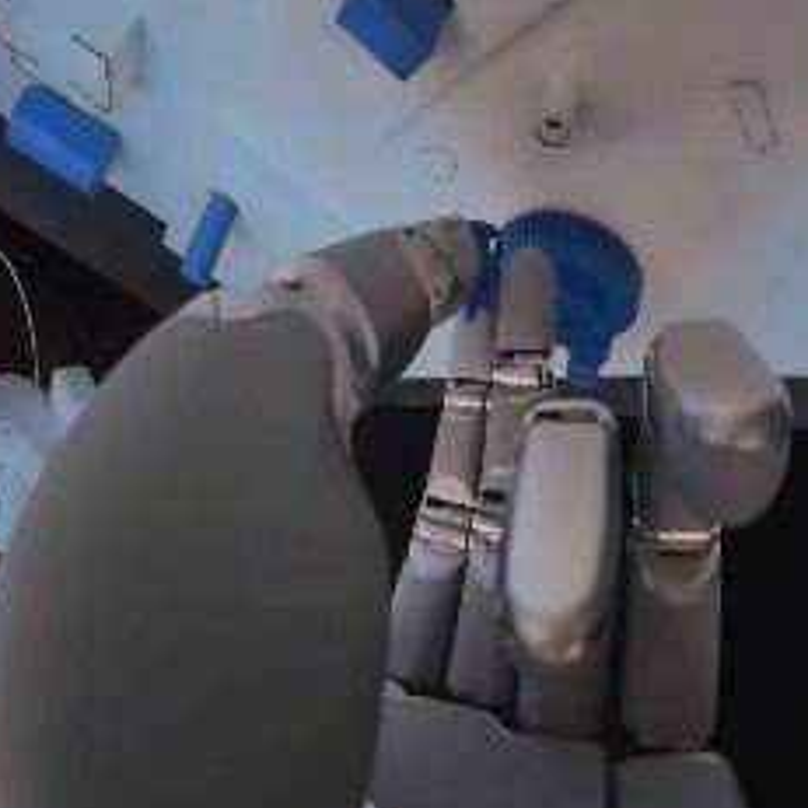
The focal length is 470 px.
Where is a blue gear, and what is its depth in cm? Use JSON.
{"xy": [568, 271], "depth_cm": 16.1}
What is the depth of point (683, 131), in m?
0.10
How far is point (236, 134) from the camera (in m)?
0.20
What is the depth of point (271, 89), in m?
0.16
